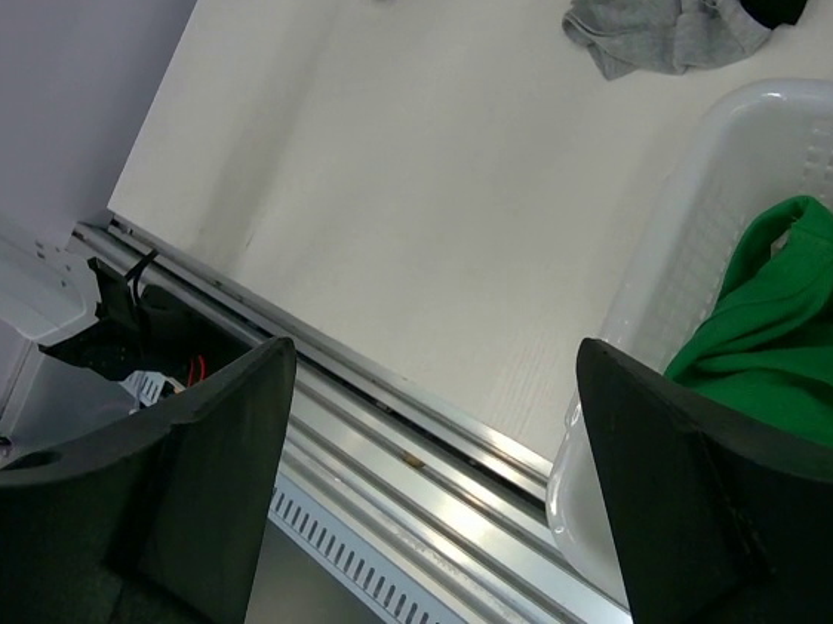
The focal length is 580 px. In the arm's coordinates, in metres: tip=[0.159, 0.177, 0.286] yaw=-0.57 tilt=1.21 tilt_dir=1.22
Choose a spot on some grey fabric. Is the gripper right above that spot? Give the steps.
Grey fabric: at (651, 5)
Going straight down, the gripper lands at: (649, 404)
Error right in the image ≈ 0.035 m
Error up in the image ≈ 0.277 m
Image right, in the arm's axes = (cos(yaw), sin(yaw)) = (cos(-0.57), sin(-0.57)) = (0.842, -0.540)
Image up, in the arm's axes = (-sin(yaw), cos(yaw)) = (0.540, 0.842)
Move = error right × image right + error up × image up = 0.035 × (0.842, -0.540) + 0.277 × (0.540, 0.842) = (0.179, 0.214) m
Target = tip + move = (0.159, 0.177) + (0.179, 0.214) = (0.338, 0.391) m
Length of the move = √(0.179² + 0.214²) = 0.279 m
Lined up (within 0.02 m)? 0.279 ≥ 0.02, so no
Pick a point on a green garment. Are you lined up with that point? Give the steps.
Green garment: at (802, 343)
Going straight down, the gripper lands at: (649, 404)
Error right in the image ≈ 0.090 m
Error up in the image ≈ 0.026 m
Image right, in the arm's axes = (cos(yaw), sin(yaw)) = (cos(-0.57), sin(-0.57)) = (0.842, -0.540)
Image up, in the arm's axes = (-sin(yaw), cos(yaw)) = (0.540, 0.842)
Move = error right × image right + error up × image up = 0.090 × (0.842, -0.540) + 0.026 × (0.540, 0.842) = (0.090, -0.027) m
Target = tip + move = (0.159, 0.177) + (0.090, -0.027) = (0.249, 0.150) m
Length of the move = √(0.090² + (-0.027)²) = 0.094 m
Lined up (within 0.02 m)? 0.094 ≥ 0.02, so no
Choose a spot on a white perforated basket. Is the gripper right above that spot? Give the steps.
White perforated basket: at (777, 141)
Going straight down, the gripper lands at: (649, 404)
Error right in the image ≈ 0.094 m
Error up in the image ≈ 0.126 m
Image right, in the arm's axes = (cos(yaw), sin(yaw)) = (cos(-0.57), sin(-0.57)) = (0.842, -0.540)
Image up, in the arm's axes = (-sin(yaw), cos(yaw)) = (0.540, 0.842)
Move = error right × image right + error up × image up = 0.094 × (0.842, -0.540) + 0.126 × (0.540, 0.842) = (0.147, 0.055) m
Target = tip + move = (0.159, 0.177) + (0.147, 0.055) = (0.306, 0.232) m
Length of the move = √(0.147² + 0.055²) = 0.157 m
Lined up (within 0.02 m)? 0.157 ≥ 0.02, so no
